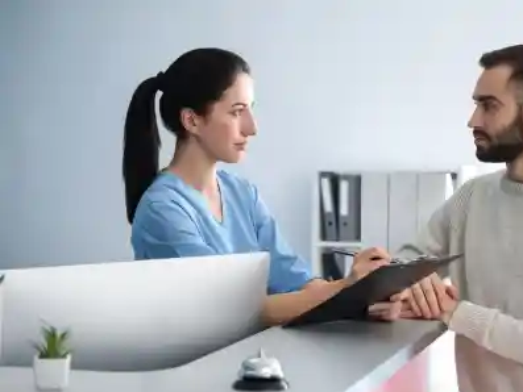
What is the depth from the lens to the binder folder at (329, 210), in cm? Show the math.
Edges: (329, 171), (329, 241)
True span across the view ≈ 35.2 cm
Apparent span = 241 − 171 = 70 px
Focal length ≈ 950 px
Depth = focal length × true span / apparent span = 950 × 35.2 / 70 = 477.7 cm
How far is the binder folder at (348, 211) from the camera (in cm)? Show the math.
Edges: (349, 174), (349, 241)
True span across the view ≈ 33.7 cm
Apparent span = 241 − 174 = 67 px
Depth = focal length × true span / apparent span = 950 × 33.7 / 67 = 477.8 cm
